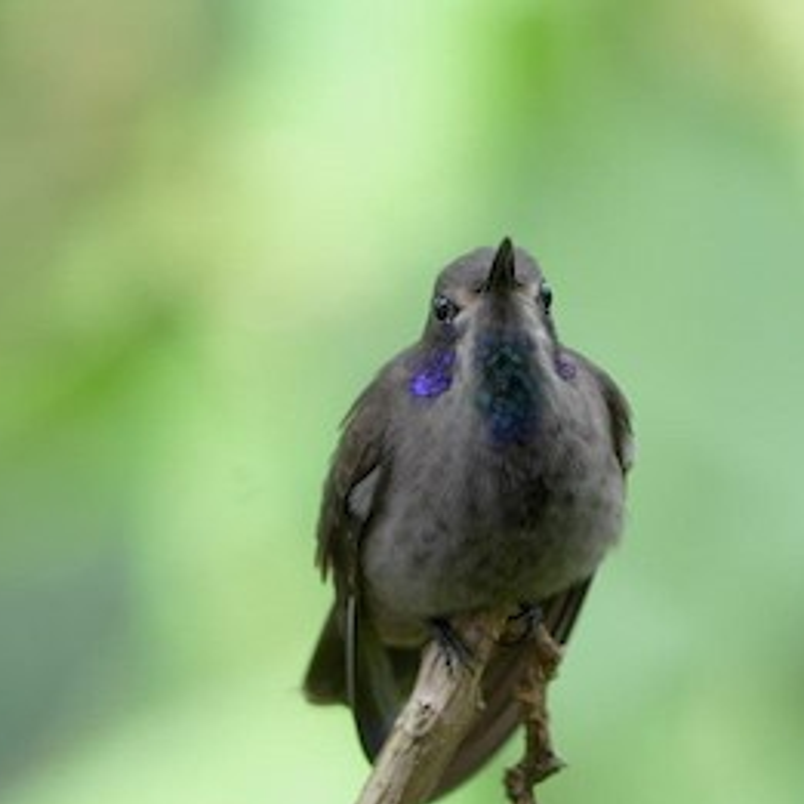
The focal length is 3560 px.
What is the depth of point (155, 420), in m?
0.632
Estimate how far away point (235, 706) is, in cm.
62.0
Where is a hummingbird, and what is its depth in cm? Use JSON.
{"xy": [469, 497], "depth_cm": 51.1}
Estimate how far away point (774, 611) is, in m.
0.655
